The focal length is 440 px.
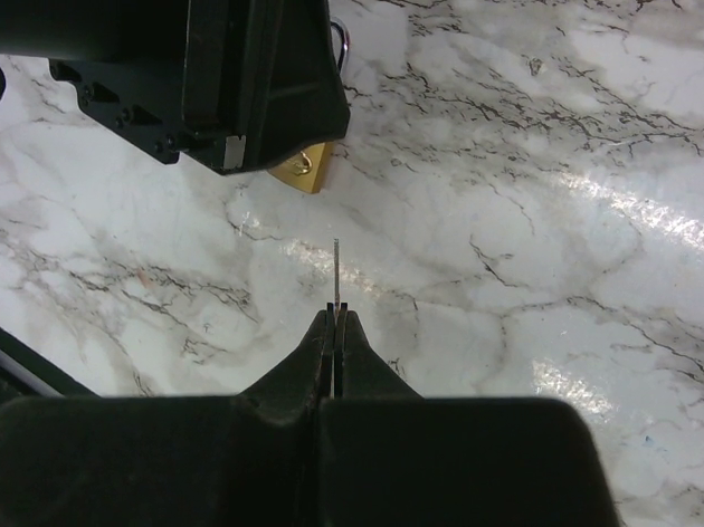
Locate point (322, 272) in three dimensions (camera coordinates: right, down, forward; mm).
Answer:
(-15, 5, 223)

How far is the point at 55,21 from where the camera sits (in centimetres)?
9.0

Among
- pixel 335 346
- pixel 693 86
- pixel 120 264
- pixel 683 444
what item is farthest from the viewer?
pixel 120 264

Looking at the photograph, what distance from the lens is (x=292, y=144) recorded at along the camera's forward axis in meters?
0.16

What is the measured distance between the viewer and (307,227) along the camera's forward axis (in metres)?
0.22

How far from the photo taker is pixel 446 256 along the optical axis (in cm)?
20.3

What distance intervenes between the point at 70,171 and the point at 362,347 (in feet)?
0.78

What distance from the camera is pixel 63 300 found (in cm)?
27.7

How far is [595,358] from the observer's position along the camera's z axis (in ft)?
0.63

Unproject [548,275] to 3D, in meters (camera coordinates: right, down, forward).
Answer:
(0.087, 0.005, 0.192)

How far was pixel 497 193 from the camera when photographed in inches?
7.59

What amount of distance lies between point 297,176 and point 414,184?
54mm

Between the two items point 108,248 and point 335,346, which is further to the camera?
point 108,248

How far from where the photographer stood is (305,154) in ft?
0.67

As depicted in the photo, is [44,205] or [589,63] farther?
[44,205]

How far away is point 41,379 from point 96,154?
16.2 centimetres

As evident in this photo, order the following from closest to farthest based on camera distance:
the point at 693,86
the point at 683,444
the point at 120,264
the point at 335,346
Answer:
the point at 335,346 < the point at 693,86 < the point at 683,444 < the point at 120,264

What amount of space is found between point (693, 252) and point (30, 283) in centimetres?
36.3

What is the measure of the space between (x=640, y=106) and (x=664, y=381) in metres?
0.12

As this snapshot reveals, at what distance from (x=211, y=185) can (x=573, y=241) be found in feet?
0.59

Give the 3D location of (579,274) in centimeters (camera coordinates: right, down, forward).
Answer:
(9.9, 0.5, 18.8)

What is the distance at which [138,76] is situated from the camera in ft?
0.36

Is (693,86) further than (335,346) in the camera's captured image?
Yes
